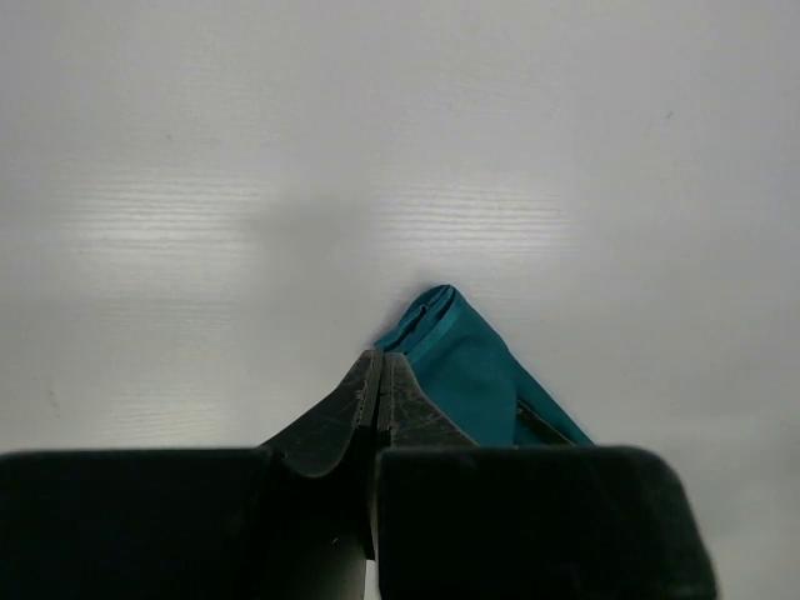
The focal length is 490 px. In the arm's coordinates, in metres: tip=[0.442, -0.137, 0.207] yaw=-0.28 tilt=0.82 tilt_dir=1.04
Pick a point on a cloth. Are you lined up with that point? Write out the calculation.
Cloth: at (465, 368)
Where the gripper would land if lowered vertically: (324, 303)
Offset right in the picture ≈ 0.093 m
Offset up in the picture ≈ -0.046 m
Picture right, in the arm's axes = (cos(yaw), sin(yaw)) = (cos(-0.28), sin(-0.28)) = (0.961, -0.276)
Picture up, in the arm's axes = (-sin(yaw), cos(yaw)) = (0.276, 0.961)
Move = offset right × picture right + offset up × picture up = 0.093 × (0.961, -0.276) + (-0.046) × (0.276, 0.961) = (0.077, -0.070) m
New position = tip + move = (0.442, -0.137) + (0.077, -0.070) = (0.519, -0.207) m
Distance to move = √(0.077² + (-0.070)²) = 0.104 m
Lined up (within 0.02 m)? 0.104 ≥ 0.02, so no
